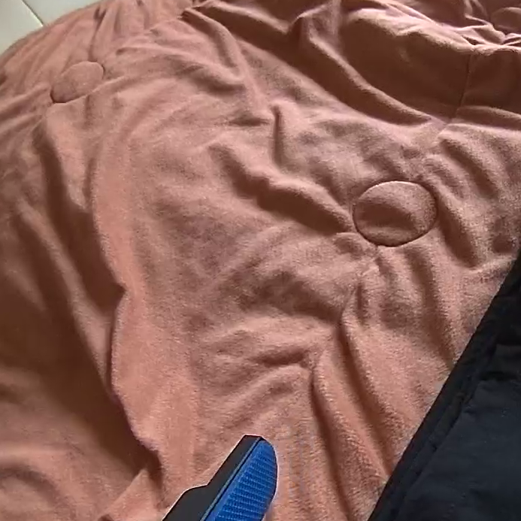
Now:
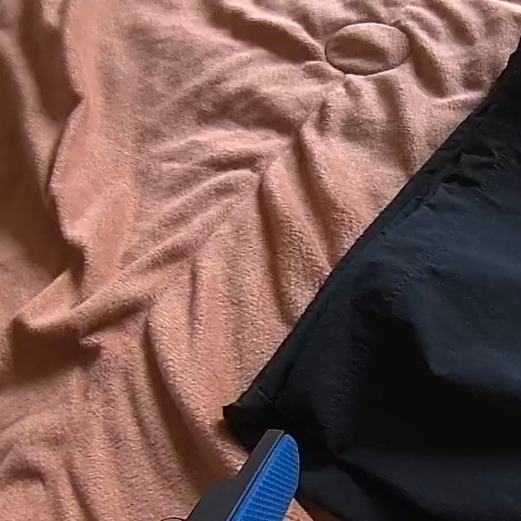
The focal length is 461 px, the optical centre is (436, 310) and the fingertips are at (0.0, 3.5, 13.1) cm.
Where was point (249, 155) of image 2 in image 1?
[296, 351]
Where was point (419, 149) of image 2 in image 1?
[457, 335]
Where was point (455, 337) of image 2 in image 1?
out of view
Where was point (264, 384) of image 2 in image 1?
out of view
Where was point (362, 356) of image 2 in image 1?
out of view
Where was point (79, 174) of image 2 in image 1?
[137, 369]
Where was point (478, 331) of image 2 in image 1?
out of view
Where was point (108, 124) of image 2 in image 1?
[155, 311]
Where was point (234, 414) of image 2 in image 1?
out of view
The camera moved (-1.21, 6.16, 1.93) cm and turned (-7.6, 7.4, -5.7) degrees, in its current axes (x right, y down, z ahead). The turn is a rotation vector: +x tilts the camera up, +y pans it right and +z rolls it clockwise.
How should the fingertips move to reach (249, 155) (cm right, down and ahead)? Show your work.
Same point in image 1: (296, 351)
Lens distortion: too large to triangulate
Depth by eye: about 21.6 cm
Right of the camera: about -9.8 cm
Down from the camera: about -8.1 cm
From the fingertips = (right, down, depth) - fingertips = (-9.8, -8.1, 21.6) - (0.0, 3.5, 13.1) = (-9.8, -11.6, 8.5) cm
Is that point where the fingertips would close? no
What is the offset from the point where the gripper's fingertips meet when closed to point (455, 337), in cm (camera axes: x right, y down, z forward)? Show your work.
Same point in image 1: out of view, so can't triangulate
Depth by eye: about 15.3 cm
Right of the camera = (x - centre x) * depth / focal length = (455 - 436) * 15.3 / 461 = 0.6 cm
Down from the camera = (y - centre y) * depth / focal length = (337 - 310) * 15.3 / 461 = 0.9 cm
From the fingertips = (right, down, depth) - fingertips = (0.6, 0.9, 15.3) - (0.0, 3.5, 13.1) = (0.6, -2.6, 2.2) cm
Is that point where the fingertips would close? no
